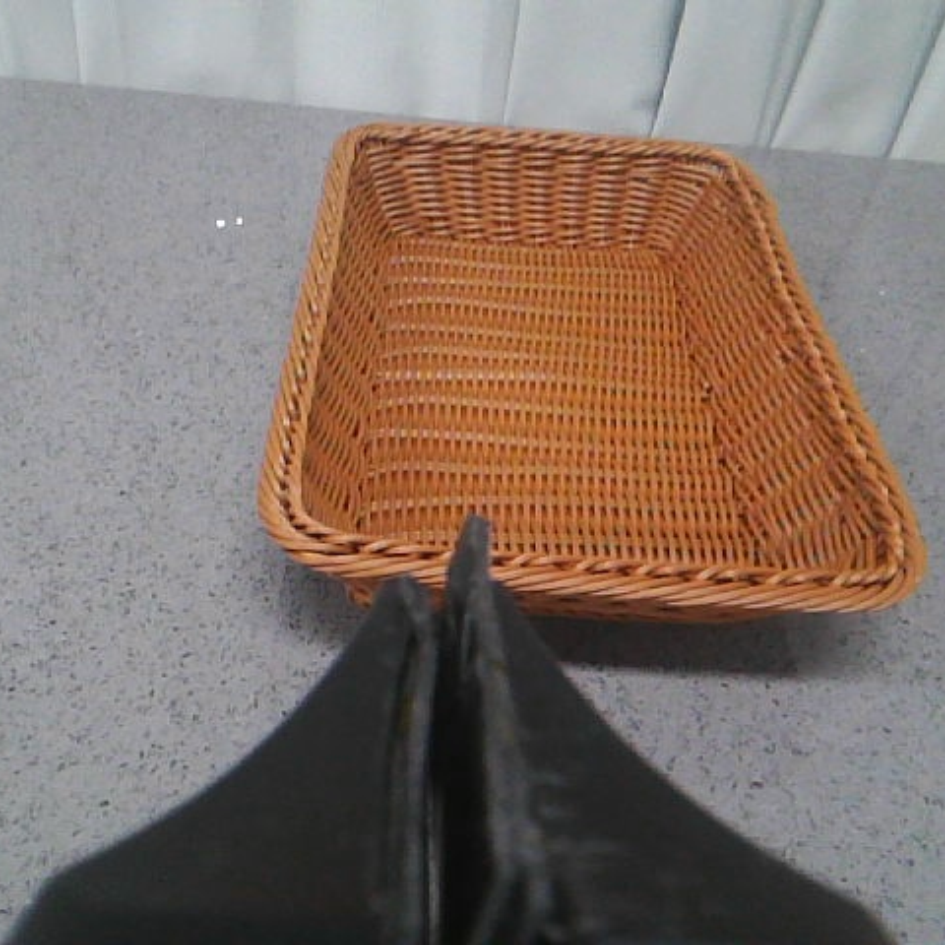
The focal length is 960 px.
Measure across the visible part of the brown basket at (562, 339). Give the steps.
Physical span ≈ 24.1 cm
Opposite edges: (290, 354), (854, 394)
Span in pixels = √((854 − 290)² + (394 − 354)²) = 565 px
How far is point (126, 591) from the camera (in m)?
0.39
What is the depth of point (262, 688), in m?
0.36
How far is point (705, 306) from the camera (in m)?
0.53
